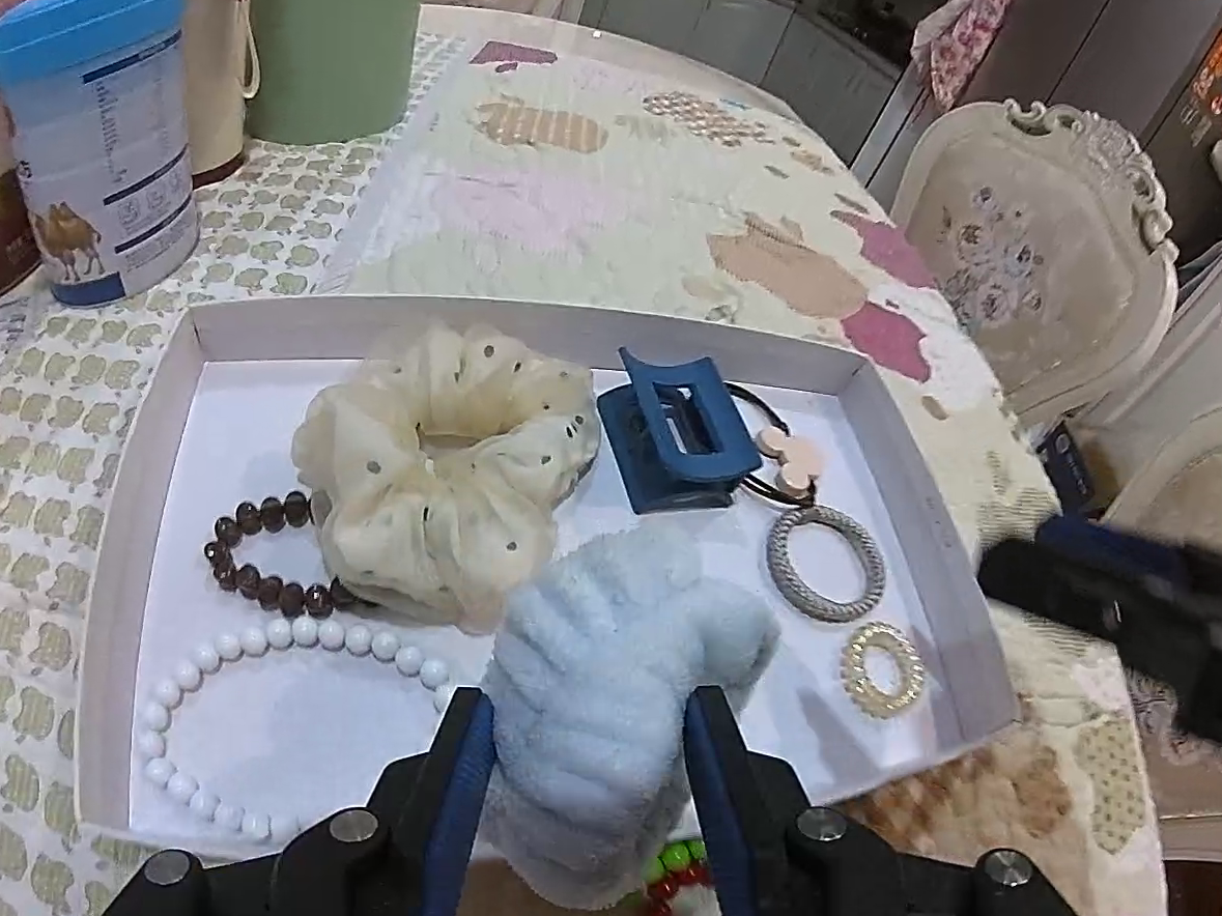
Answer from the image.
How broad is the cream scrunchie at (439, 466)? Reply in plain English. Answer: I'd put it at 93mm.
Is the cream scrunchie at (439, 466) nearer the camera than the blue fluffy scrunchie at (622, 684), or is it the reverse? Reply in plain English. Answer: Closer: the blue fluffy scrunchie
